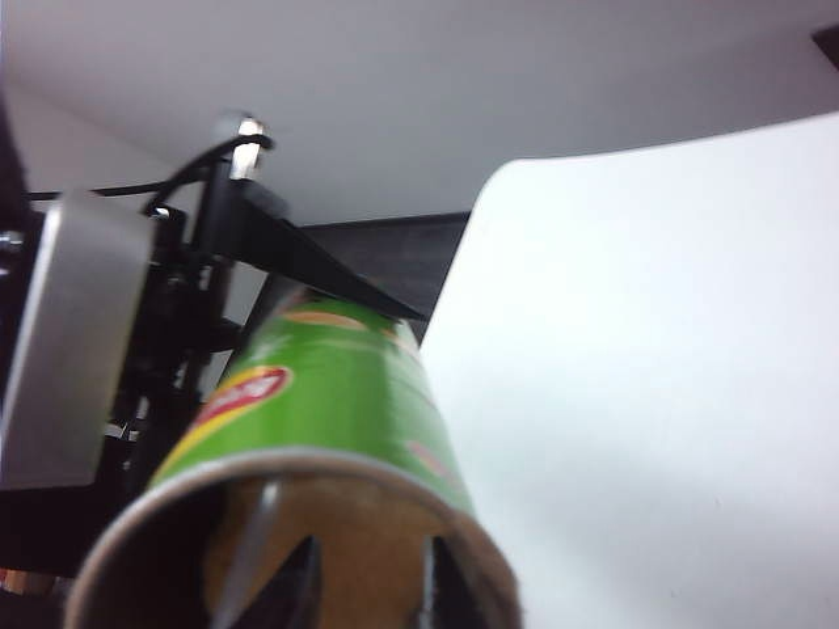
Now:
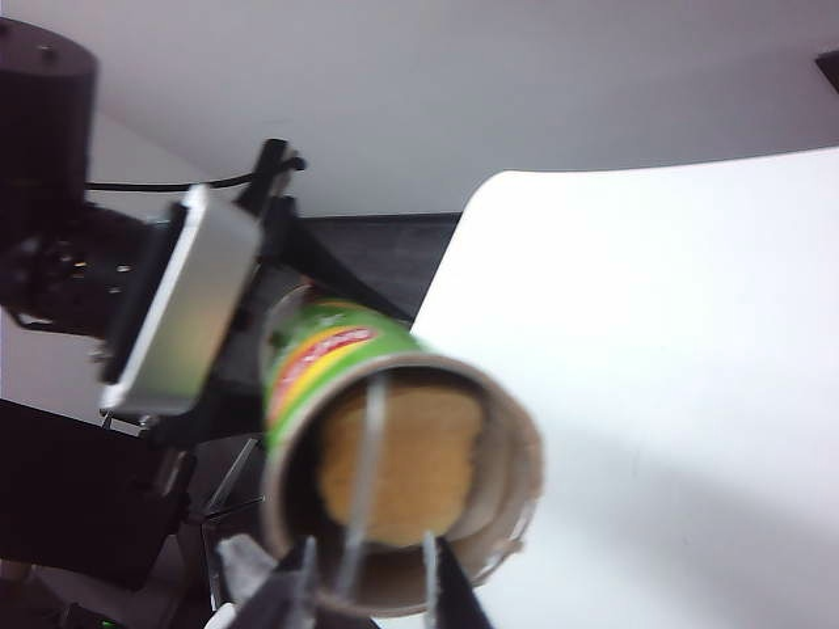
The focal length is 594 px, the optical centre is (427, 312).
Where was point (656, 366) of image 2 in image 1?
[677, 336]
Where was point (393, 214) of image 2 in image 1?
[400, 217]
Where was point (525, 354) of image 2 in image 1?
[546, 336]
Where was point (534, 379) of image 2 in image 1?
[557, 359]
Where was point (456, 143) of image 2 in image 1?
[460, 142]
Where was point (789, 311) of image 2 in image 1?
[806, 273]
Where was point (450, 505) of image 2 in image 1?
moved
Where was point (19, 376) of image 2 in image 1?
hidden
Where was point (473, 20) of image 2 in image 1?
[473, 18]
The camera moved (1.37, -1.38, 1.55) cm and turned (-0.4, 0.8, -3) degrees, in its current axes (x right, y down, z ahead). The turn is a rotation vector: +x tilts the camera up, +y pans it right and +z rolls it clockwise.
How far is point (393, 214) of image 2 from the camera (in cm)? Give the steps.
In image 1: (400, 217)
Lens distortion: small
With the camera's turn undone = (400, 217) rotated by (0.4, -0.8, 3) degrees = (397, 211)
Parallax in x = 397 - 393 = 4 px, too small to triangulate
Depth by eye: about 231.1 cm
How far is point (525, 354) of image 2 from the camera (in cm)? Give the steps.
In image 1: (546, 336)
Lens distortion: small
With the camera's turn undone = (546, 336) rotated by (0.4, -0.8, 3) degrees = (536, 338)
Parallax in y = 338 - 354 = -16 px
Pixels from centre = 338 - 312 = 26 px
Depth = (focal length * move down - pixels from centre * move ahead) / parallax = (594 * (-1.38) - 26 * 1.55) / (-16) = (-819.72 - 40.3) / (-16) = -860.02 / (-16) = 53.8 cm
